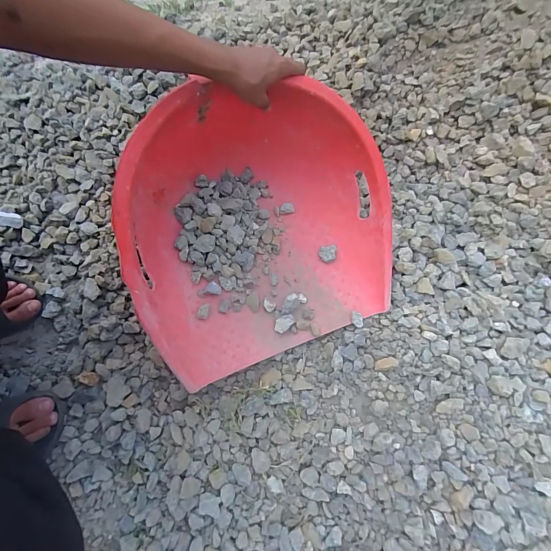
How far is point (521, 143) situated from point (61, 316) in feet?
2.94

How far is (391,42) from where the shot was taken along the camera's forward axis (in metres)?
0.64

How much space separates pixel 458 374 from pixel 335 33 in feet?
2.32

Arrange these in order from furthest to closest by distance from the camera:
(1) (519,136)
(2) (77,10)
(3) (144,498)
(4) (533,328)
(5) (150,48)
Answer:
(1) (519,136) → (4) (533,328) → (3) (144,498) → (5) (150,48) → (2) (77,10)

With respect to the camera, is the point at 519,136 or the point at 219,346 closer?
the point at 219,346

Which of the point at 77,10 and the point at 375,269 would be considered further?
the point at 375,269

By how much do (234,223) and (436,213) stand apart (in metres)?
0.40

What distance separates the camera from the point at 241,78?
383 mm

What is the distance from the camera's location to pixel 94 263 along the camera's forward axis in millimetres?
555

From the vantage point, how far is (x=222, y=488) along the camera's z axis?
1.750 ft

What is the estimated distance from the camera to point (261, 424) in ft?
1.83

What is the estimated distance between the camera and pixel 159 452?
1.761 feet

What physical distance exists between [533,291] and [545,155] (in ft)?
0.88

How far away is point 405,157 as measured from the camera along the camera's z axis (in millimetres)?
691

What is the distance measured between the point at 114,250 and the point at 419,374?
21.78 inches

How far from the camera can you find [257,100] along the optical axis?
1.404 ft

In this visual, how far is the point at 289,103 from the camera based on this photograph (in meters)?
0.49

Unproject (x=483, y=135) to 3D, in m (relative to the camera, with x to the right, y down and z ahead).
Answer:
(0.410, -0.279, 0.660)

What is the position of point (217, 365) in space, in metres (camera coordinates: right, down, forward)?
(-0.092, 0.138, 0.522)

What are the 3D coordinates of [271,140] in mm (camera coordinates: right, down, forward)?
(-7, -234, 554)

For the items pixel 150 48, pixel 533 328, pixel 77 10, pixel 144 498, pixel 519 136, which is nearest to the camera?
pixel 77 10

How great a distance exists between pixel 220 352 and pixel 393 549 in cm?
37.6

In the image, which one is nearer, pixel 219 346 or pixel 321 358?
pixel 219 346
